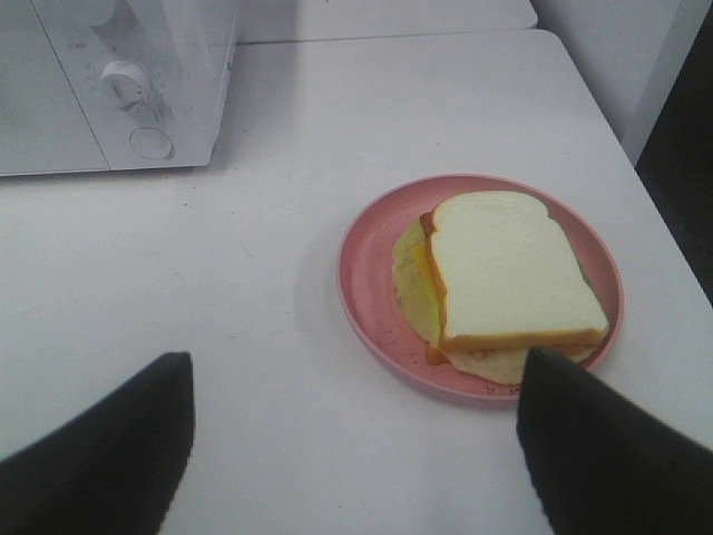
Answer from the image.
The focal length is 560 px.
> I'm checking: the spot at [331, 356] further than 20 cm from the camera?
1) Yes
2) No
1) Yes
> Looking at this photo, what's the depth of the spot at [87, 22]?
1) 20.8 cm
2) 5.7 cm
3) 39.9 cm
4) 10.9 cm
3) 39.9 cm
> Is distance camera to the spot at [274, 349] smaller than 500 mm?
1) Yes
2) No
1) Yes
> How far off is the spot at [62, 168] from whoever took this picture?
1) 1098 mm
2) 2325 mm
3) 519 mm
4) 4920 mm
3) 519 mm
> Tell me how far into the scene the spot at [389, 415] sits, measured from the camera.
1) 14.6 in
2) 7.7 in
1) 14.6 in
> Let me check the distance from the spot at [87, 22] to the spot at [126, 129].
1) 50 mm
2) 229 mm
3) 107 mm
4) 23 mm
3) 107 mm
